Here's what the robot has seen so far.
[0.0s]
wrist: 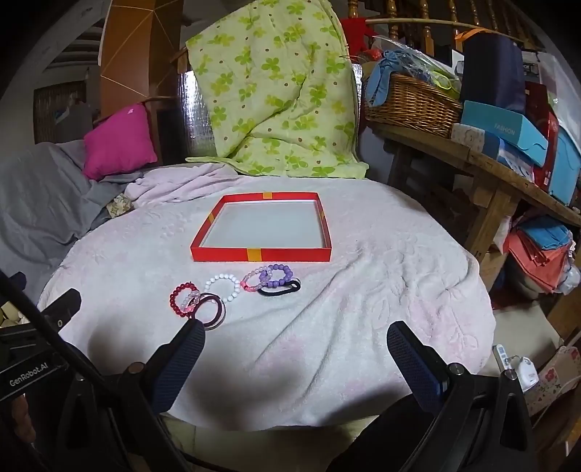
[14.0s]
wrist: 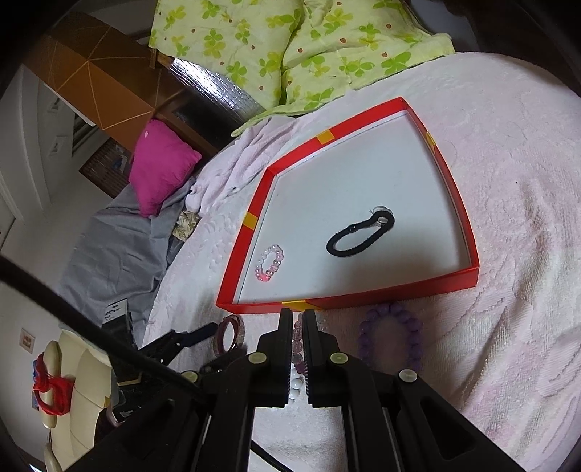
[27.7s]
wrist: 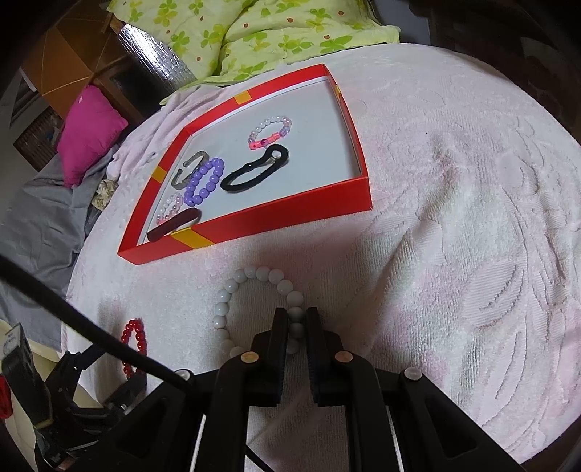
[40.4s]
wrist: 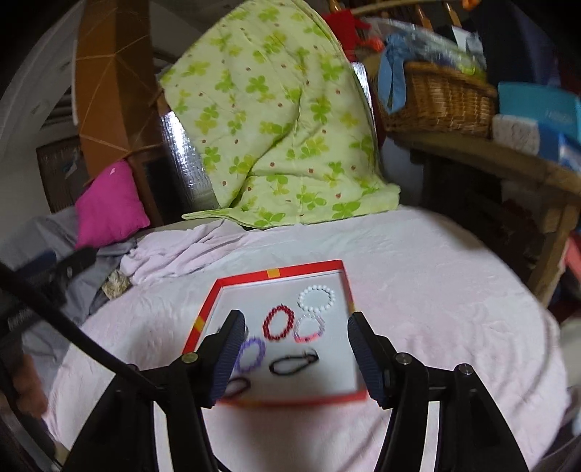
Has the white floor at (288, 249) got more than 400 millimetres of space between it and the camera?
yes
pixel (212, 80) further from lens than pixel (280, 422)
yes
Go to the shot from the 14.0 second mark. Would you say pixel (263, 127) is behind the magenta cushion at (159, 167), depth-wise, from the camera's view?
no
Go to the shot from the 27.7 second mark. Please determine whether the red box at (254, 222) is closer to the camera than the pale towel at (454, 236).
no
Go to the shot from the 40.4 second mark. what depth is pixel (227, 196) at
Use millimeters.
916
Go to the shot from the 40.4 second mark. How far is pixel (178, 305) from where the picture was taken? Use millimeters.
453
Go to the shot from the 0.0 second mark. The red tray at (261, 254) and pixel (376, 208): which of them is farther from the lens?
pixel (376, 208)
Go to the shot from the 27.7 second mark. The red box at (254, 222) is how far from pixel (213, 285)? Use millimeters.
57
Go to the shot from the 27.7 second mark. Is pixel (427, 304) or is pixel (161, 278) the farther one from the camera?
pixel (161, 278)
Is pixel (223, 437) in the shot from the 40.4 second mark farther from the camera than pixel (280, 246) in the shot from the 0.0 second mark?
no
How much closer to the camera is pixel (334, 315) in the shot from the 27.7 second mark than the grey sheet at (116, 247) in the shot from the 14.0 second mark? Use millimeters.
598
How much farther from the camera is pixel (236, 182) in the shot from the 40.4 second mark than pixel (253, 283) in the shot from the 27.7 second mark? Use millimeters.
742
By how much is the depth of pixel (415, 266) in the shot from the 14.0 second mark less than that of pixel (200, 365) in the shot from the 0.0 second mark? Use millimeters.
102
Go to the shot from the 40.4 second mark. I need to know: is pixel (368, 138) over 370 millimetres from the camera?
yes
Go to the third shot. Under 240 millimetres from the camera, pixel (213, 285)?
yes
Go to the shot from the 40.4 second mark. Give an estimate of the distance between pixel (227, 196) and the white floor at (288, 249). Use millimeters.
500
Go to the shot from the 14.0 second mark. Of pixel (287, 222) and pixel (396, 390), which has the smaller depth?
pixel (396, 390)
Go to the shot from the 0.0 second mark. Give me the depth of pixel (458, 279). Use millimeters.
378
